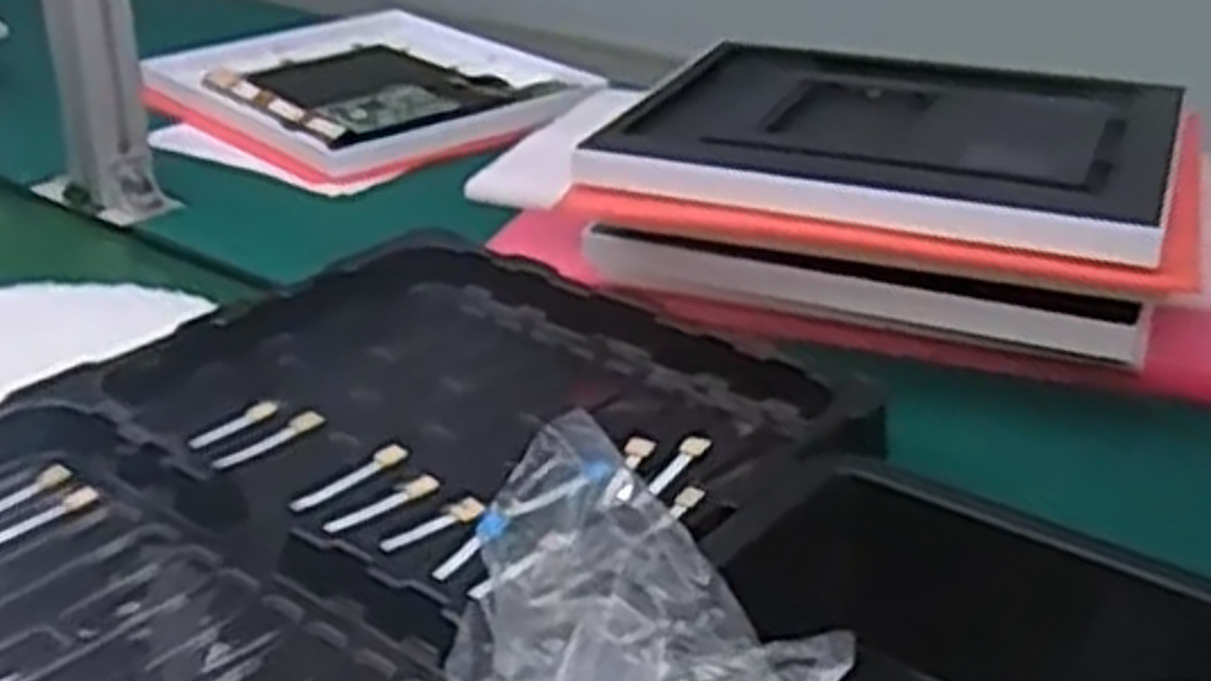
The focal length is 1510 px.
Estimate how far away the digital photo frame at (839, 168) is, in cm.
86.3
